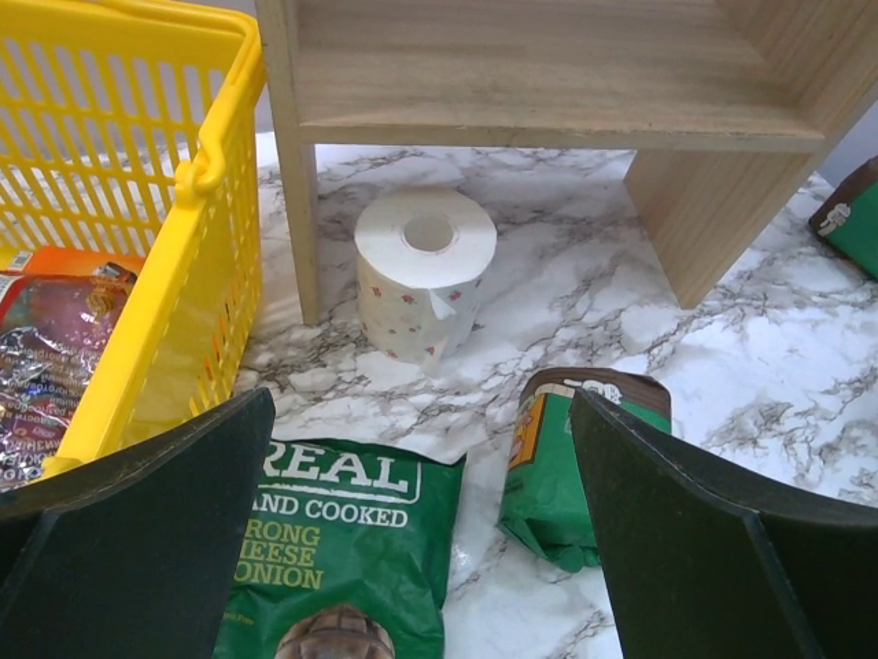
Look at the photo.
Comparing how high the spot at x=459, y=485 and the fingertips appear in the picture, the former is lower.
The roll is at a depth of 0.430 m.
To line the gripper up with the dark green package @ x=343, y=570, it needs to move 0.059 m left.
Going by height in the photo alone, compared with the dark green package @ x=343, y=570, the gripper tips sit higher.
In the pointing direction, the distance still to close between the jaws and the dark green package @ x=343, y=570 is 0.026 m.
